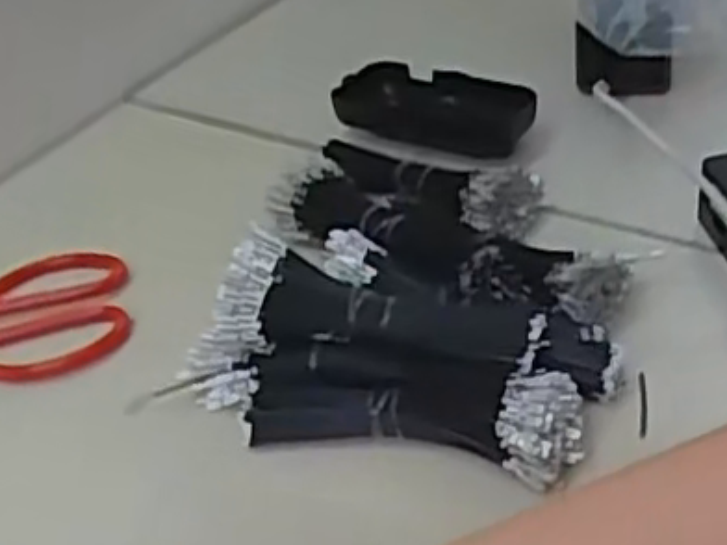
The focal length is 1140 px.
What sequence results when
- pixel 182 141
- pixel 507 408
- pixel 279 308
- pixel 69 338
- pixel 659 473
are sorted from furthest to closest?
pixel 182 141 > pixel 69 338 > pixel 279 308 > pixel 507 408 > pixel 659 473

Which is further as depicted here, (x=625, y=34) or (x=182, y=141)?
(x=182, y=141)

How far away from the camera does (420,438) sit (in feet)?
1.444

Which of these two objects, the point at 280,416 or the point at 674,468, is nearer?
the point at 674,468

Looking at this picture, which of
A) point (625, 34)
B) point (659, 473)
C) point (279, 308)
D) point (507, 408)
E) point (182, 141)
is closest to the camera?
point (659, 473)

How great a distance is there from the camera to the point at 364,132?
62.4 cm

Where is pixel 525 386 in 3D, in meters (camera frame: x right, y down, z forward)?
(0.060, 0.042, 0.418)

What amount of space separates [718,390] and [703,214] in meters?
0.100

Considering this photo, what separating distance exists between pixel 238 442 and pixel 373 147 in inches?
8.41

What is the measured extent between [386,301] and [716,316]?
0.142m

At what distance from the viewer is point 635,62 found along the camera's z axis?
598 mm

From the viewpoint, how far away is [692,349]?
460mm

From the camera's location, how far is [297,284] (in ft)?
1.512

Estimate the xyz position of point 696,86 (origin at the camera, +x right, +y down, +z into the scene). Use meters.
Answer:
(0.186, -0.104, 0.629)

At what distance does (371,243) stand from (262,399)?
9.2cm

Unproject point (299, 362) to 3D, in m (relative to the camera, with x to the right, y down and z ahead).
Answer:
(-0.026, 0.037, 0.468)

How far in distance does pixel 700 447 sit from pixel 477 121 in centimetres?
30.6

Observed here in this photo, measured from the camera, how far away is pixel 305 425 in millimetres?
447

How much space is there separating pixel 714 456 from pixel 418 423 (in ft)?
0.434

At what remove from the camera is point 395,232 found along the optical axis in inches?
20.33

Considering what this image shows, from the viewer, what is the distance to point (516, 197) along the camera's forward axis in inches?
20.93

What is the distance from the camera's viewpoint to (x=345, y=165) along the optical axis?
586 millimetres

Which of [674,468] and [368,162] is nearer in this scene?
[674,468]
